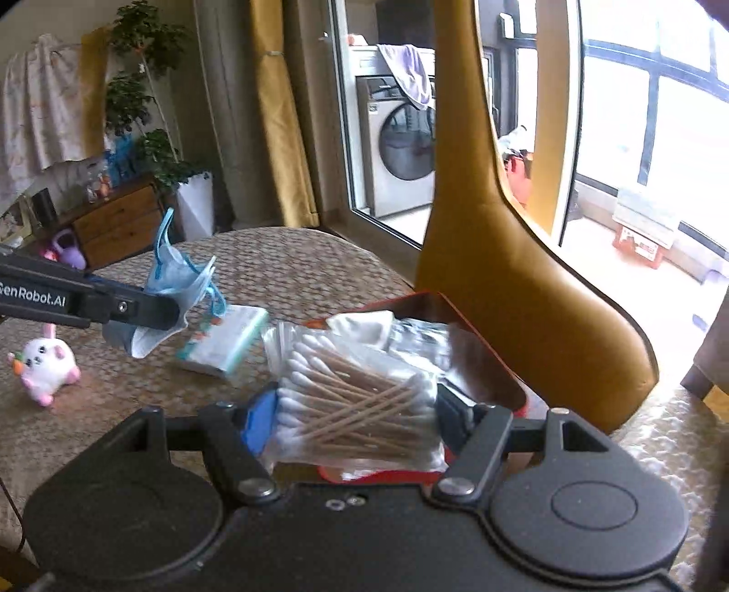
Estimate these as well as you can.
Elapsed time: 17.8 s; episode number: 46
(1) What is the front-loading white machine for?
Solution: It is normally used for washing clothes.
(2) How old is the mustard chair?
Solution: Can't tell from the photo.
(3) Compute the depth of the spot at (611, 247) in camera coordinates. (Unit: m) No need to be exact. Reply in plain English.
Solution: 1.58 m or so.
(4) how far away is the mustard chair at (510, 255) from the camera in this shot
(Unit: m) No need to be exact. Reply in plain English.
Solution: Roughly 0.60 m.
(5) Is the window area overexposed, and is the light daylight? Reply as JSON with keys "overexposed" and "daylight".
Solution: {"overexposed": true, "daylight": true}
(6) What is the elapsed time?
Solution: 17.8 s
